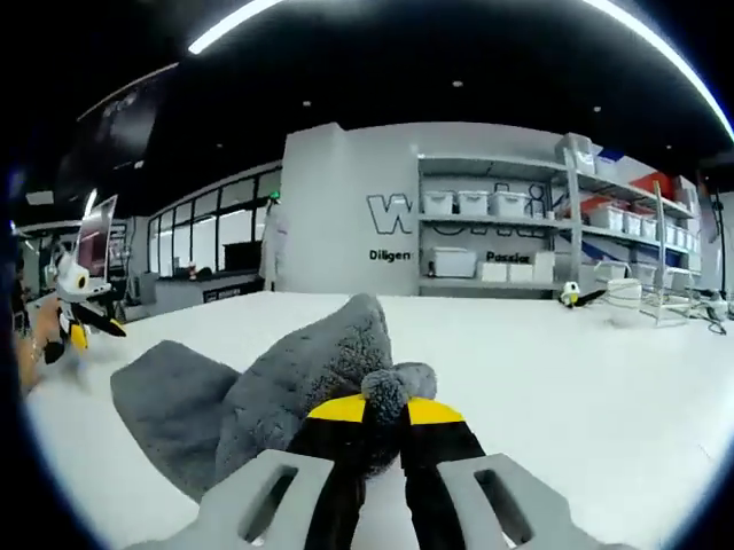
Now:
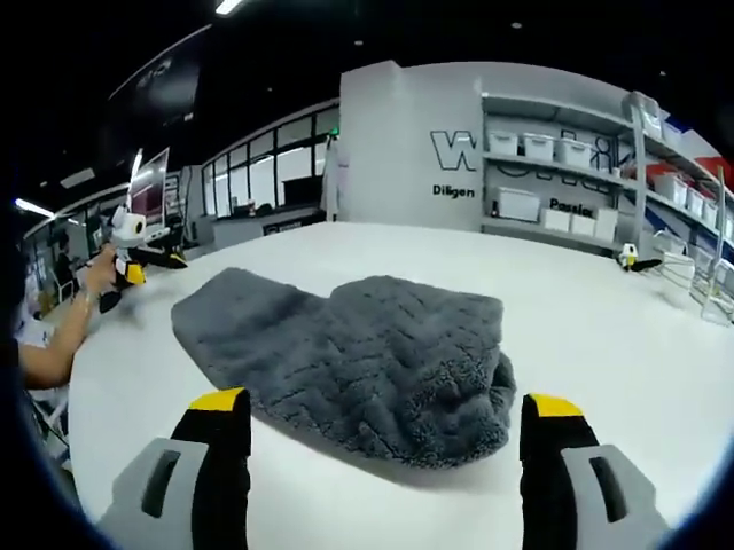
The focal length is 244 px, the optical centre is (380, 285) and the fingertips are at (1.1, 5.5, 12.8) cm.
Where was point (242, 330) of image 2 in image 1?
[179, 410]
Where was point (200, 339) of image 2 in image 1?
[139, 417]
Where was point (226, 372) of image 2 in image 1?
[164, 453]
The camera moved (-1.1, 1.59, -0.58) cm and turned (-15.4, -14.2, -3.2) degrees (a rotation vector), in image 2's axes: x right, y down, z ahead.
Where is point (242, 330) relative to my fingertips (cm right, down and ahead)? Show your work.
Same point in image 1: (179, 410)
Lens distortion: too large to triangulate
Depth ≈ 22.5 cm
Right of the camera ≈ -14.6 cm
Down from the camera ≈ 4.8 cm
Offset = (right, down, depth) - fingertips = (-14.6, 4.8, 22.5) - (1.1, 5.5, 12.8) = (-15.7, -0.7, 9.7) cm
Is that point where the fingertips would close? no
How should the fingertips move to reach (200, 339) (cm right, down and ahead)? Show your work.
Same point in image 1: (139, 417)
Lens distortion: too large to triangulate
Depth ≈ 21.0 cm
Right of the camera ≈ -19.9 cm
Down from the camera ≈ 6.0 cm
Offset = (right, down, depth) - fingertips = (-19.9, 6.0, 21.0) - (1.1, 5.5, 12.8) = (-21.0, 0.5, 8.2) cm
Is that point where the fingertips would close? no
